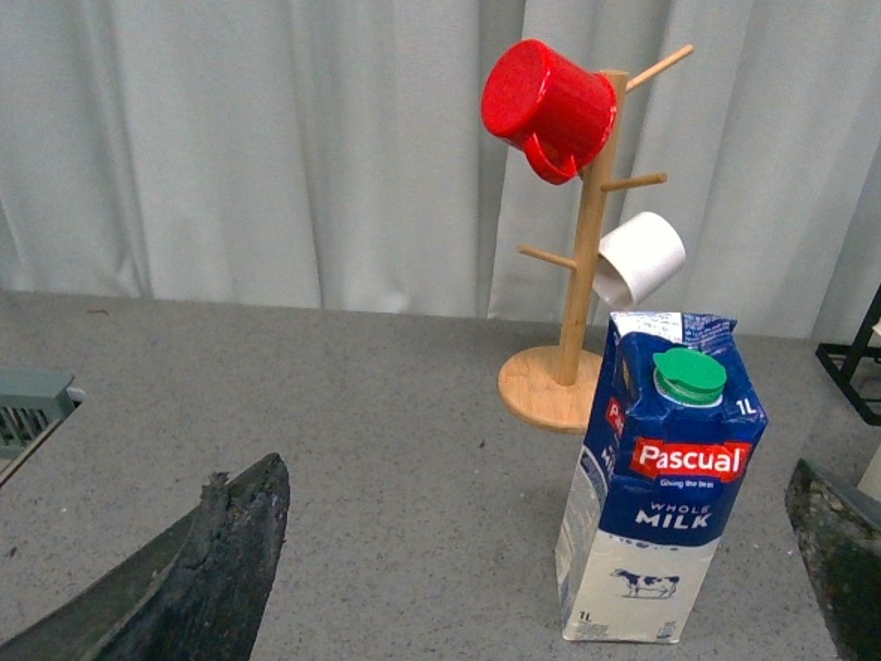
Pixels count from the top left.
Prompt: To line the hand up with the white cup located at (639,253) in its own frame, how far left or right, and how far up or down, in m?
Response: Right: 0.129m / down: 0.103m

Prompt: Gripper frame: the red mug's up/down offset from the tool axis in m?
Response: Up: 0.021m

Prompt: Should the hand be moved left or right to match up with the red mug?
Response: Right

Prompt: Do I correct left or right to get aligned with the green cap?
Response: Right

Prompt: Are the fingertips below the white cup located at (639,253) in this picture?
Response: Yes

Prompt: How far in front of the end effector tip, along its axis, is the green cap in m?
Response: Roughly 0.155m

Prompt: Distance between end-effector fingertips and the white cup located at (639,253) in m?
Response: Roughly 0.442m

